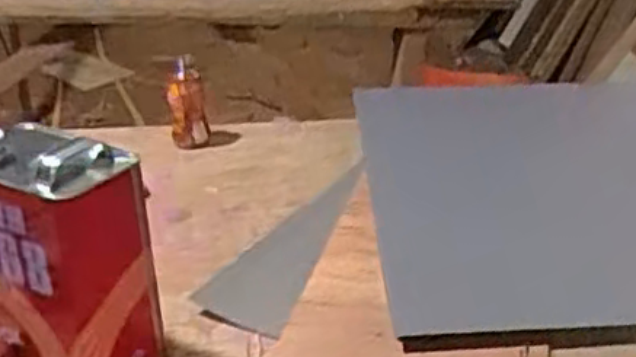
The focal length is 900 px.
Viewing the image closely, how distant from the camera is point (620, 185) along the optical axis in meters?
1.825

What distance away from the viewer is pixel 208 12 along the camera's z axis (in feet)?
8.666

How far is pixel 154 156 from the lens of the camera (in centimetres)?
153.6

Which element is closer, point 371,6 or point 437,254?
point 437,254

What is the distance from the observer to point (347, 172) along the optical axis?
1388mm

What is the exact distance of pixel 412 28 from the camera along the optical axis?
9.214 ft

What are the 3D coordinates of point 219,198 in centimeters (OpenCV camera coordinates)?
(-14.6, 3.0, 135.4)

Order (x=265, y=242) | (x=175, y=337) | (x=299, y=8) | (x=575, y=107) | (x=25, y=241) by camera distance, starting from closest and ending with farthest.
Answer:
(x=25, y=241), (x=175, y=337), (x=265, y=242), (x=575, y=107), (x=299, y=8)

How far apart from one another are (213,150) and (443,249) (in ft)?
1.950

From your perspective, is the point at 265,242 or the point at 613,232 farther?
the point at 613,232

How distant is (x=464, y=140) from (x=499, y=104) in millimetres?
99

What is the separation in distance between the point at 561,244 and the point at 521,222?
98mm

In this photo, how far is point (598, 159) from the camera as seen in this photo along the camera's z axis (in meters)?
1.796

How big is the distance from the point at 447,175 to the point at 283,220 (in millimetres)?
633

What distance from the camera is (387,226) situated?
6.060 ft

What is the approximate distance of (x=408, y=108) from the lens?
1.725m

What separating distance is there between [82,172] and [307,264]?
1.173 ft

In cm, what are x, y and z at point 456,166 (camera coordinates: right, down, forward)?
(27.6, -2.3, 179.3)

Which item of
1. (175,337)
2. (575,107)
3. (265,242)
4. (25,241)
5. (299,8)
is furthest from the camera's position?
(299,8)

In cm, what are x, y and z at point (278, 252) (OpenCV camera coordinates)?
(-5.0, 9.5, 116.2)

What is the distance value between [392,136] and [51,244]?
3.281ft

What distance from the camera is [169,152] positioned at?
1541 millimetres

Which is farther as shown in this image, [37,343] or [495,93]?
[495,93]
